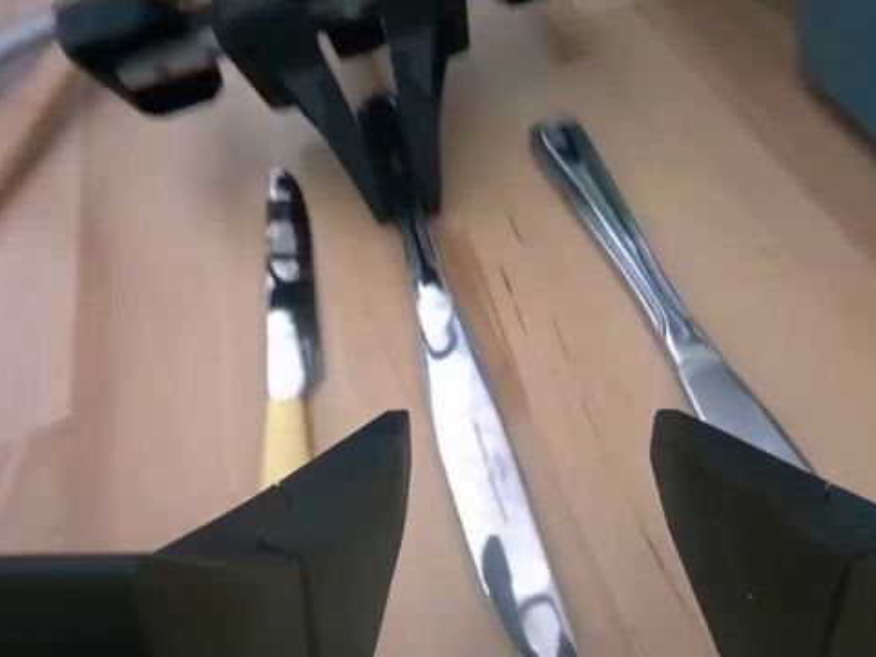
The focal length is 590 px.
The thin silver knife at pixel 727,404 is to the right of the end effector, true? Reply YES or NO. YES
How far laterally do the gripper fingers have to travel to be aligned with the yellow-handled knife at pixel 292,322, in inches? left: 3 inches
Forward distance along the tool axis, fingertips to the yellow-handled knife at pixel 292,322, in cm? around 9 centimeters
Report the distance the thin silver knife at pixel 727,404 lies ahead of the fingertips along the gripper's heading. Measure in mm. around 46 millimeters
